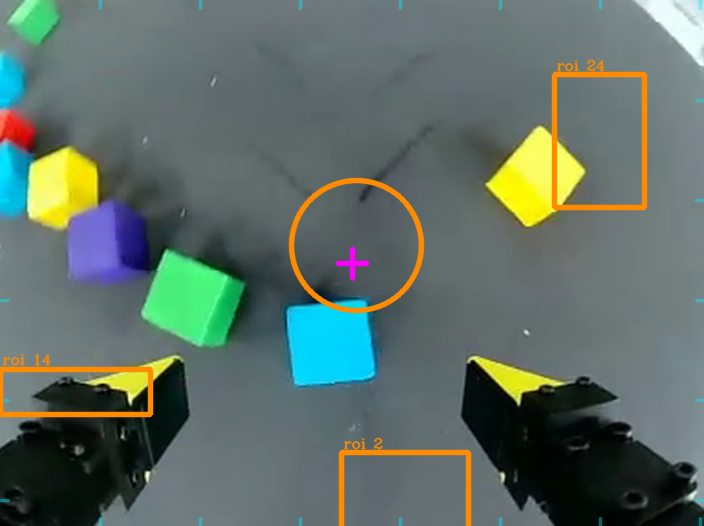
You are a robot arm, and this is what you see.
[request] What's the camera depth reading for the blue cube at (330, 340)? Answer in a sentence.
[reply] The estimated depth of the blue cube at (330, 340) from the camera is 13.4 centimetres.
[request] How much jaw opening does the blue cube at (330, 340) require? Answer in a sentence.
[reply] For the blue cube at (330, 340), the width is 3.0 centimetres.
